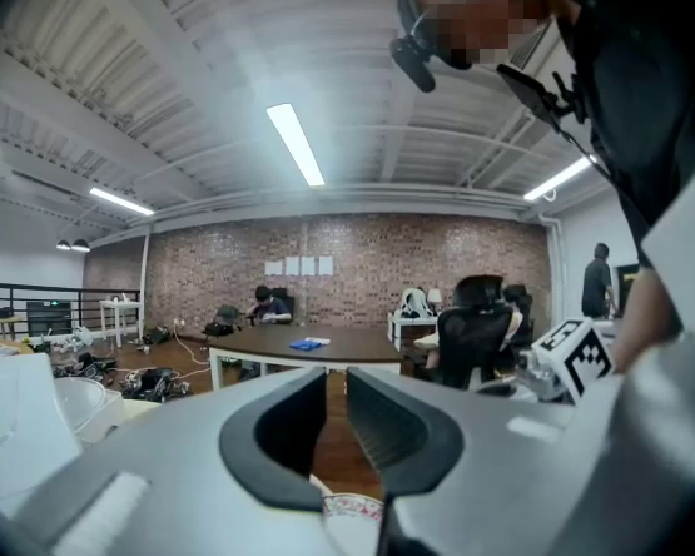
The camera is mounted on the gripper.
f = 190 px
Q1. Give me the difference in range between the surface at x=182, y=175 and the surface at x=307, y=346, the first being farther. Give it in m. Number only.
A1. 1.09

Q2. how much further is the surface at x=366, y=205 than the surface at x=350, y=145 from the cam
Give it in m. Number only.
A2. 0.84

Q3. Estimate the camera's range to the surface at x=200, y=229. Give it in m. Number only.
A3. 3.01

